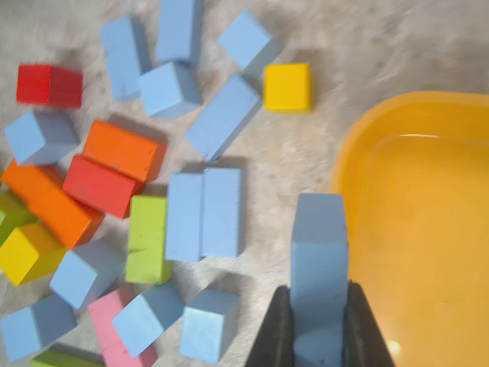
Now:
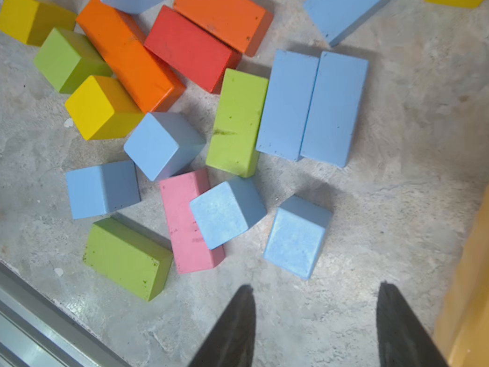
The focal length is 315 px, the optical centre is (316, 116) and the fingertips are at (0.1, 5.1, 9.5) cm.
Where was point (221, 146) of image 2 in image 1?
[136, 262]
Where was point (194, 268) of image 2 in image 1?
out of view
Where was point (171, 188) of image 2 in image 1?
[98, 309]
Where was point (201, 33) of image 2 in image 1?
[107, 172]
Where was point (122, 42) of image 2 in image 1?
[42, 191]
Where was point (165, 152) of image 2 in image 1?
[86, 281]
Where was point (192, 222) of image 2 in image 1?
[117, 337]
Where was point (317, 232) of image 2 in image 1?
[218, 320]
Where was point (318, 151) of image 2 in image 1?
[214, 249]
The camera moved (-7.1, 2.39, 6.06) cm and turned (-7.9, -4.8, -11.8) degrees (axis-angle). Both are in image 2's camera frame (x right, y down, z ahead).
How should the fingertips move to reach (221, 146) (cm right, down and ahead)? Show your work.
Same point in image 1: (136, 262)
Lens distortion: small
Corrected for the turn = (136, 262) rotated by (7.9, 4.8, 11.8) degrees = (157, 174)
Parallax in x = 157 - 221 = -64 px
Pixels from centre = 157 - 316 = -159 px
Depth = (focal length · move right - pixels from centre · move ahead) / parallax = (315 · (-7.1) - (-159) · 6.06) / (-64) = (-2236.5 - (-963.54)) / (-64) = -1272.96 / (-64) = 19.9 cm
Right of the camera ≈ -6.1 cm
Down from the camera ≈ 1.7 cm
Offset = (right, down, depth) - fingertips = (-6.1, 1.7, 19.9) - (0.1, 5.1, 9.5) = (-6.2, -3.4, 10.4) cm
Is that point where the fingertips would close? no
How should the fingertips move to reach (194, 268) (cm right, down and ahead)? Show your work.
Same point in image 1: out of view, so can't triangulate
Depth by eye ≈ 20.9 cm
Right of the camera ≈ -8.1 cm
Down from the camera ≈ 9.3 cm
Offset = (right, down, depth) - fingertips = (-8.1, 9.3, 20.9) - (0.1, 5.1, 9.5) = (-8.2, 4.2, 11.4) cm
Is that point where the fingertips would close? no
